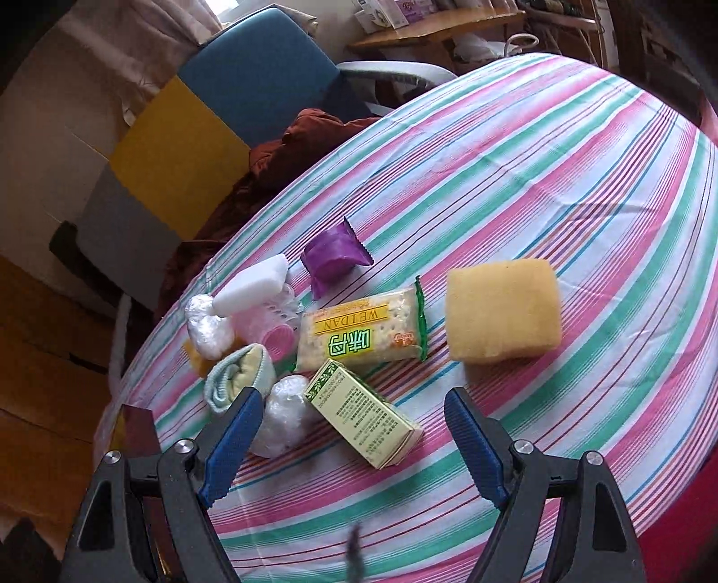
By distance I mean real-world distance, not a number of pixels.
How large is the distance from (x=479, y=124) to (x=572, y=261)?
0.666 feet

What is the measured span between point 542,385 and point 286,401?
0.16 meters

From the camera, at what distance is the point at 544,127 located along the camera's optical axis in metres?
0.19

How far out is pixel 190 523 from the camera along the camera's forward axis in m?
0.04

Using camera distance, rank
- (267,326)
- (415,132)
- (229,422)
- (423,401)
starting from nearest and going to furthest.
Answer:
(229,422), (423,401), (267,326), (415,132)

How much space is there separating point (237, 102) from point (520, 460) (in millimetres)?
936

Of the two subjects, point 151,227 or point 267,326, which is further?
point 151,227

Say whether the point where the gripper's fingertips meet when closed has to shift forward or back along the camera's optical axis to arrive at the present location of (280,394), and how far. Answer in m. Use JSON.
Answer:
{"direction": "forward", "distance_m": 0.048}

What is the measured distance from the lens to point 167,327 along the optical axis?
15.80 inches

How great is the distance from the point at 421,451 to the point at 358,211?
226 millimetres

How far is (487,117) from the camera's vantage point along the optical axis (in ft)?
0.78

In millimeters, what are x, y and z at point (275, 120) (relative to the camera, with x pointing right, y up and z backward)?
(-230, 580, -660)

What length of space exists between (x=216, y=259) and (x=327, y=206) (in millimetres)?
207

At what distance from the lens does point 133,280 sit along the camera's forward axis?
0.83 m

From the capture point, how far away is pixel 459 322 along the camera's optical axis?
0.14m

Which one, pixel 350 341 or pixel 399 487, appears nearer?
pixel 399 487

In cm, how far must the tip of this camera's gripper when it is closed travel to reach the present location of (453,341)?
5.8

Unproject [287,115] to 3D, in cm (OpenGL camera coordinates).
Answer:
(-19.5, 59.5, -65.9)

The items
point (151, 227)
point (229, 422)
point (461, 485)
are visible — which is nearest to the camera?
point (229, 422)

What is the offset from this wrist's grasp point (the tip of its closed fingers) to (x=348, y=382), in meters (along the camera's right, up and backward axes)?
(-0.004, -0.006, -0.036)

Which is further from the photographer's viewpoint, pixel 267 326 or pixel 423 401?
pixel 267 326

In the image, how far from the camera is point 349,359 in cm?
18.7

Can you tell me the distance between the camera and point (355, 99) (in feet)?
2.21

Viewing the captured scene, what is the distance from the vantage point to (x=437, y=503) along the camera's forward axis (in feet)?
0.44

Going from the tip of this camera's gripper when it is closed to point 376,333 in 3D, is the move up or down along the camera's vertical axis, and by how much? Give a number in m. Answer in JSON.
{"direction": "up", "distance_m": 0.023}

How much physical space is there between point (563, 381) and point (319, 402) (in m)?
0.15

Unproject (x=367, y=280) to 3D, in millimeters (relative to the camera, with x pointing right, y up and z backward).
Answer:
(13, 27, -230)
